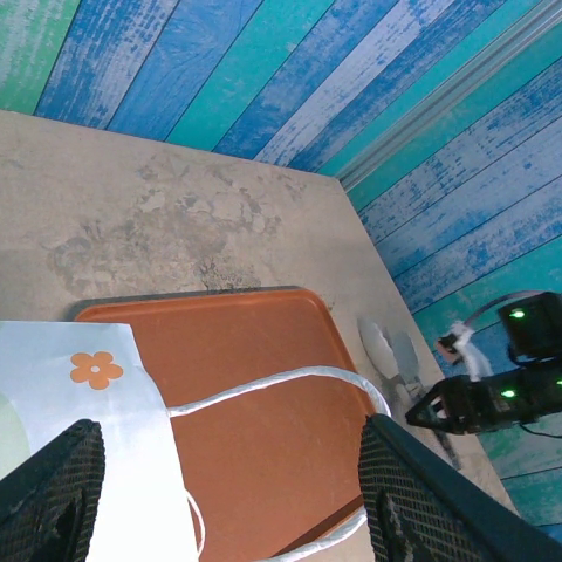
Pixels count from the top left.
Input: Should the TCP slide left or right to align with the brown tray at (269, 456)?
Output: right
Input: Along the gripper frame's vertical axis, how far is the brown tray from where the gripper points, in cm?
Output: 29.9 down
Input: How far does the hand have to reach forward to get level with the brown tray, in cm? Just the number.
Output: 26.5
